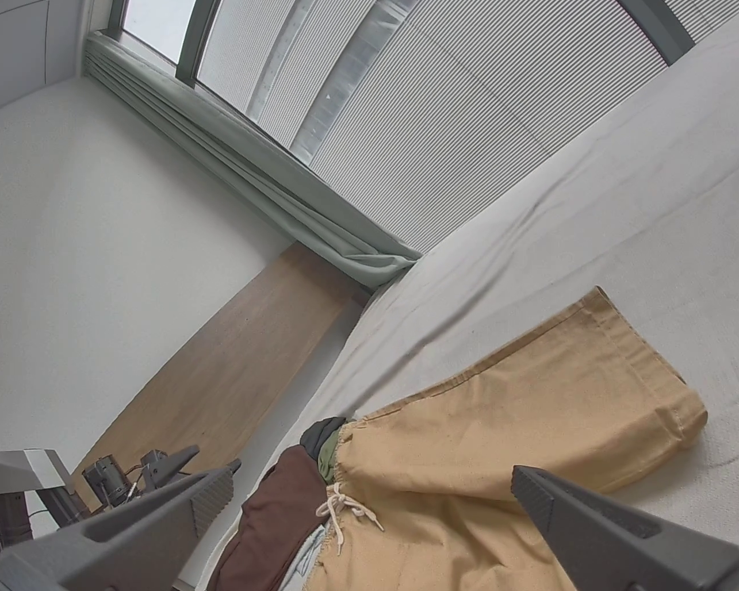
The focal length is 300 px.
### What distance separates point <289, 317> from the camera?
122.7 cm

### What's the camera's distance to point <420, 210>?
121.6 cm

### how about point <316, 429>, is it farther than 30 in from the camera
No

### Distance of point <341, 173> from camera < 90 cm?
No

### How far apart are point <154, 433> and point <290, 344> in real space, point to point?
59.4 cm

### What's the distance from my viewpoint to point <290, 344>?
116.6 cm

